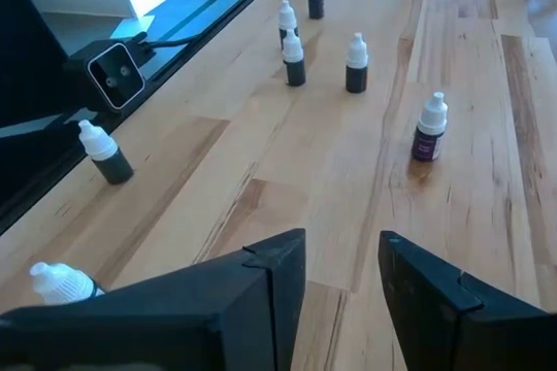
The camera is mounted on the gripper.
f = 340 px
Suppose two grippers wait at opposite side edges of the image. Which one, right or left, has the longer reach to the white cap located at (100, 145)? right
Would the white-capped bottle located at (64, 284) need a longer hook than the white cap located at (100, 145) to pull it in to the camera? no
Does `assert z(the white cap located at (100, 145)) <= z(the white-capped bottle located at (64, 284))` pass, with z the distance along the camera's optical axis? no
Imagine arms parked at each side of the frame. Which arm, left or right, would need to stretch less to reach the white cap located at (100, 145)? left
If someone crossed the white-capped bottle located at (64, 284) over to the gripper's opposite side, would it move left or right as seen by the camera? right
